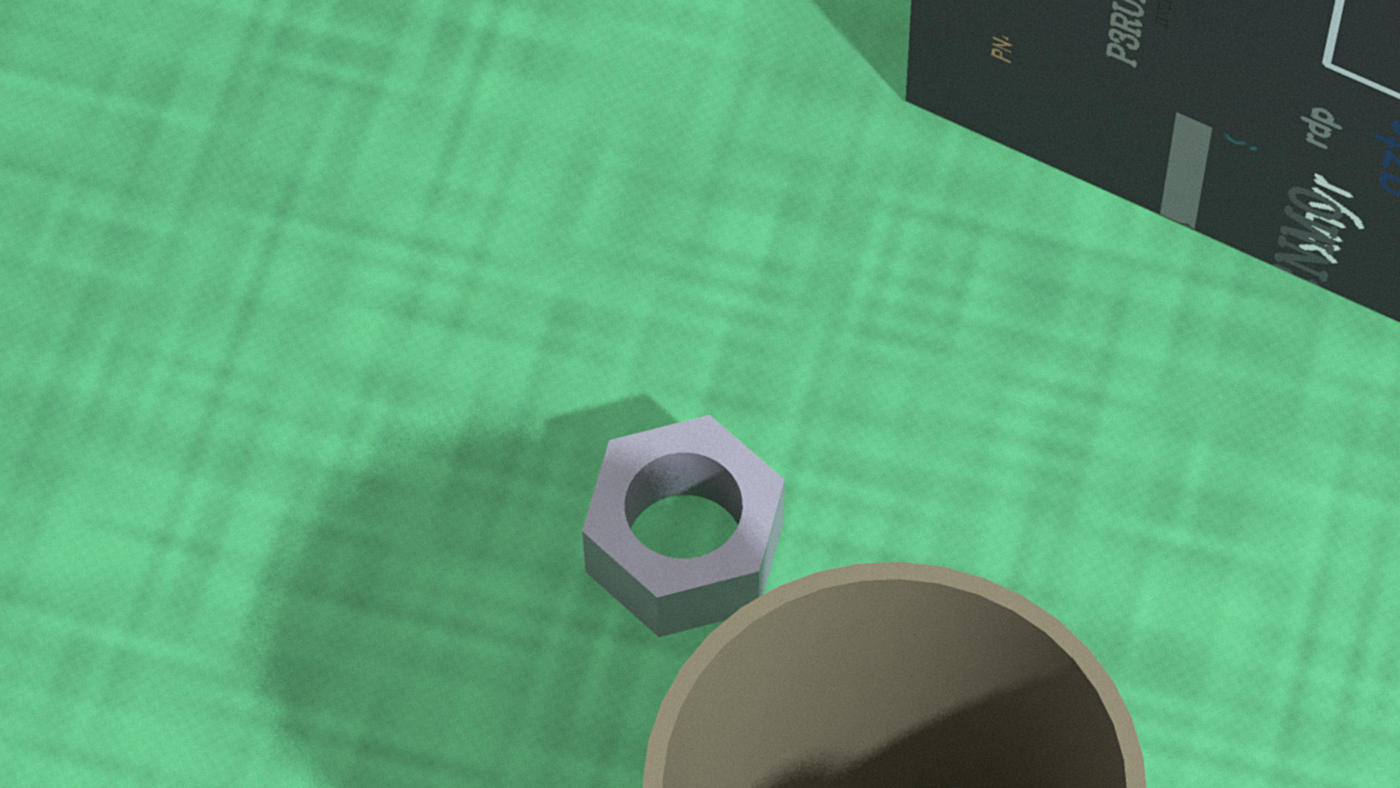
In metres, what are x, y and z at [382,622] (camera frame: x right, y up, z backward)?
(-0.057, -0.041, -0.780)

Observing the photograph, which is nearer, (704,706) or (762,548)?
(704,706)

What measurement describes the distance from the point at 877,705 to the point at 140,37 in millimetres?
221

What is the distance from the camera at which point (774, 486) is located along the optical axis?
77.3cm

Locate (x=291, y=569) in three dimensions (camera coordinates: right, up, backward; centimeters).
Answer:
(-7.3, -3.1, -78.6)

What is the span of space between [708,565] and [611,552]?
1.7cm

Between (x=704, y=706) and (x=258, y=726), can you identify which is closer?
(x=704, y=706)

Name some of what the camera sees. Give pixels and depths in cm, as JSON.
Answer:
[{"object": "nut", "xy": [676, 472], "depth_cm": 78.3}]

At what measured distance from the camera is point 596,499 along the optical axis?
77.2cm

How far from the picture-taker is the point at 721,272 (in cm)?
81.3

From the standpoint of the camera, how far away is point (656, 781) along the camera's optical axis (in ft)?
2.183

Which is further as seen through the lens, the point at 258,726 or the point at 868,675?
the point at 258,726

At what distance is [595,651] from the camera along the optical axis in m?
0.777

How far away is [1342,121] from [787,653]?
0.148 meters

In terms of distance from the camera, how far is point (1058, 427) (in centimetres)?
79.7

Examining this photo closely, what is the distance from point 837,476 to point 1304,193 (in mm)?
98

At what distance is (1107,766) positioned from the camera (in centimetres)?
67.5

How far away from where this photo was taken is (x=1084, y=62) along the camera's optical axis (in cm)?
78.6
